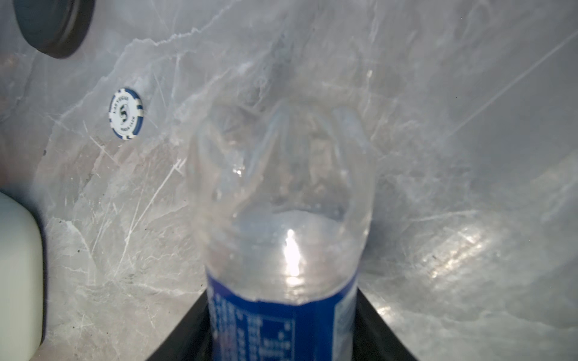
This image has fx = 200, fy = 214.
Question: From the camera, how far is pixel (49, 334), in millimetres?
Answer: ~250 mm

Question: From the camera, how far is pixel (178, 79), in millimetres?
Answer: ~151 mm

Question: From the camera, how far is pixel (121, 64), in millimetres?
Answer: ~174 mm

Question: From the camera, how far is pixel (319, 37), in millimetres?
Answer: ~112 mm

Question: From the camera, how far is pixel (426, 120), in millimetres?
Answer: ~96 mm

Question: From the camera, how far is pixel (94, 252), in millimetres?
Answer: ~205 mm

